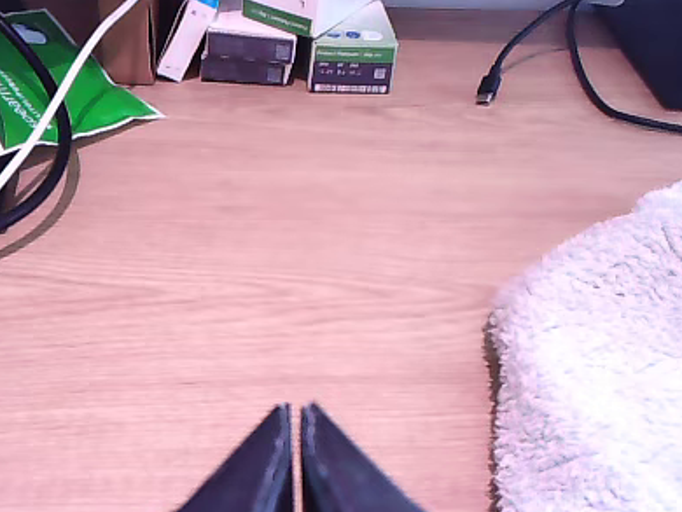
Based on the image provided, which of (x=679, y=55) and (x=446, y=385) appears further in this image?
(x=679, y=55)

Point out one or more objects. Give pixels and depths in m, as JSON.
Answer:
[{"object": "tea towel", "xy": [668, 373], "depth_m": 0.271}]

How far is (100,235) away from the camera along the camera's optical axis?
0.34 m

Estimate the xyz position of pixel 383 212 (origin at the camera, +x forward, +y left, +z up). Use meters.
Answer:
(0.376, -0.020, 0.021)

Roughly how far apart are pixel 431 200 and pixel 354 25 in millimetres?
139

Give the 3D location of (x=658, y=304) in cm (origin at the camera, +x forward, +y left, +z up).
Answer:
(29.5, -11.2, -1.7)

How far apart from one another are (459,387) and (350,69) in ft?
0.77

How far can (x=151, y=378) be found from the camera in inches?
10.95

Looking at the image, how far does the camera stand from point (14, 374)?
0.27m

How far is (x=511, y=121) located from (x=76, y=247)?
0.837 feet

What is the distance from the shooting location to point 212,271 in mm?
329

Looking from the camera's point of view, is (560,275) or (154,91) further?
(154,91)

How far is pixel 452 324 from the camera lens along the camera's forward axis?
318mm

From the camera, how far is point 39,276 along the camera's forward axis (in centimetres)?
31.5

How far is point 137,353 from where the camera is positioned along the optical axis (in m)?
0.29

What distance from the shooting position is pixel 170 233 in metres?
0.35

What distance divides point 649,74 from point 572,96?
5.6 cm

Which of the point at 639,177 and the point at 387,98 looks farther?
the point at 387,98
